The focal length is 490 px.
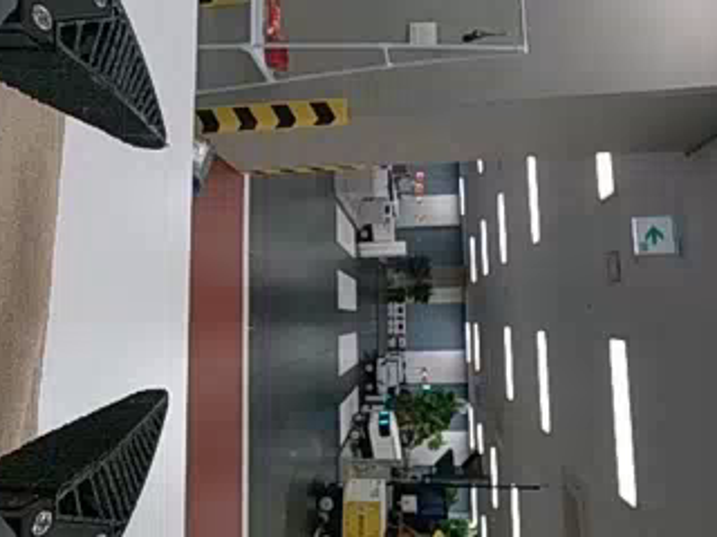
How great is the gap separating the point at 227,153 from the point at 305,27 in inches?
32.06

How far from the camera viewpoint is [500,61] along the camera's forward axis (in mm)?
2160

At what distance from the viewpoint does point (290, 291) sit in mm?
4498

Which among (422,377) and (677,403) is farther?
(422,377)

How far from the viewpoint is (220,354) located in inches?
114.98

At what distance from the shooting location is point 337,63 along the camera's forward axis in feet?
7.225

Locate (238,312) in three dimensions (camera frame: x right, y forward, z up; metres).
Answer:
(-0.793, 3.223, -0.289)

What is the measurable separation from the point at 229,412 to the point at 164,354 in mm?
2655

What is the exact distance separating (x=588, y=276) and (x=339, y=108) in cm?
335.8

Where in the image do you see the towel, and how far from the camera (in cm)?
(5, 269), 33.4 cm

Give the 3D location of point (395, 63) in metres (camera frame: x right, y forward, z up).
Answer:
(0.159, 2.088, 0.884)

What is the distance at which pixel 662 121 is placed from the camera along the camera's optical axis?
2373mm

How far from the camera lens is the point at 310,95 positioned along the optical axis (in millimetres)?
2262

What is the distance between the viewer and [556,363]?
572.9 centimetres

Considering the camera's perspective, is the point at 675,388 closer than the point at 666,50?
No

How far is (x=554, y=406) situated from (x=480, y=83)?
4798 millimetres

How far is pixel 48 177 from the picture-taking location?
377 mm

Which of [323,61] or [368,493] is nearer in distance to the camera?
[323,61]
